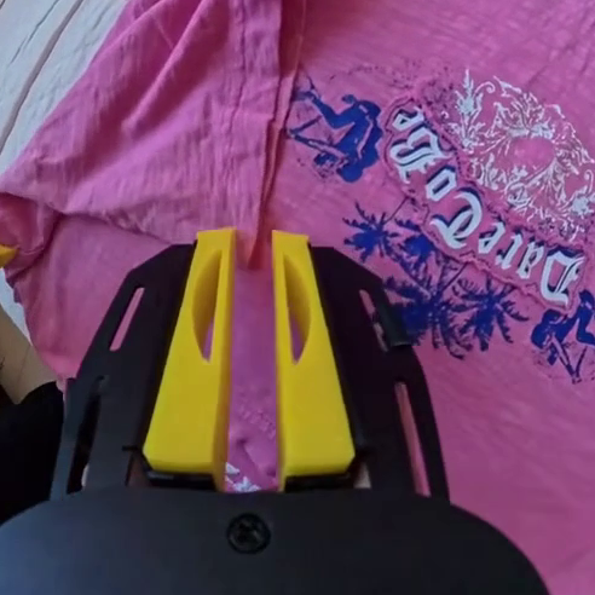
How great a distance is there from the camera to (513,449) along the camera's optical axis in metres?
0.145

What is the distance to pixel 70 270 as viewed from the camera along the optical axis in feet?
0.632

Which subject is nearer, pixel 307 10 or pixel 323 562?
pixel 323 562

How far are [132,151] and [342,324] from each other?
0.515ft

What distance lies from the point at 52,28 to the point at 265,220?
280mm

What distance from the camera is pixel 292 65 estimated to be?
14.3 cm

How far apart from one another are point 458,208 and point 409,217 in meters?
0.023

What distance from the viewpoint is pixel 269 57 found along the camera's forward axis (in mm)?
140

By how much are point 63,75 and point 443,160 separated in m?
0.279

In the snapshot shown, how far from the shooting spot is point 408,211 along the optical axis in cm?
14.2

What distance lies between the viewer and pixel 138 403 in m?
0.066

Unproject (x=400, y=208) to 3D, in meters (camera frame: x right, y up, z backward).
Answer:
(0.046, 0.038, -0.143)

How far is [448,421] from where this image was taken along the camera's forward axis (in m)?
0.151

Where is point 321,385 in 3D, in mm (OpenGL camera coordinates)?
(6, -20, -76)

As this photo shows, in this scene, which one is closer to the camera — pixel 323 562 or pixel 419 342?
pixel 323 562

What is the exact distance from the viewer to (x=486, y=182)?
0.437 feet

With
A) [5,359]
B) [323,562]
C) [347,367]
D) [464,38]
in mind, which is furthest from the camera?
[5,359]

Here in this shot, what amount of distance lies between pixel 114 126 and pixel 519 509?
12.61 inches

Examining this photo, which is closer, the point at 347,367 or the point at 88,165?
the point at 347,367

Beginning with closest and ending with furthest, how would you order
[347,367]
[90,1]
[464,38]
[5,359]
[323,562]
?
1. [323,562]
2. [347,367]
3. [464,38]
4. [90,1]
5. [5,359]

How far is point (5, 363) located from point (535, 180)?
2.031 m

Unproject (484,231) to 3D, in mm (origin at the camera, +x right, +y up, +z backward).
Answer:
(83, 28, -136)

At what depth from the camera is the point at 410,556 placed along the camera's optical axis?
0.146 feet
